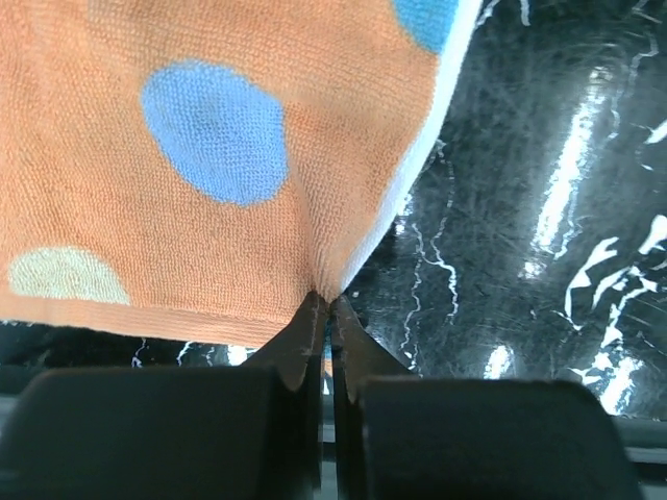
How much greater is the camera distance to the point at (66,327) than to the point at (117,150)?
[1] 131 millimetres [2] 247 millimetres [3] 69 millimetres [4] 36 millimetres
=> [4] 36 millimetres
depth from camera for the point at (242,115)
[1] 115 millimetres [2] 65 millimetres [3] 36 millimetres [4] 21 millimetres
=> [1] 115 millimetres
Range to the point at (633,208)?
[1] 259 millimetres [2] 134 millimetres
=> [2] 134 millimetres
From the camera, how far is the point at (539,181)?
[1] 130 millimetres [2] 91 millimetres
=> [1] 130 millimetres
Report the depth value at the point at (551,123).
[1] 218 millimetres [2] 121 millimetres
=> [2] 121 millimetres
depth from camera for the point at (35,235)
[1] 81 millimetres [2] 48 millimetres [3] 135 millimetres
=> [3] 135 millimetres
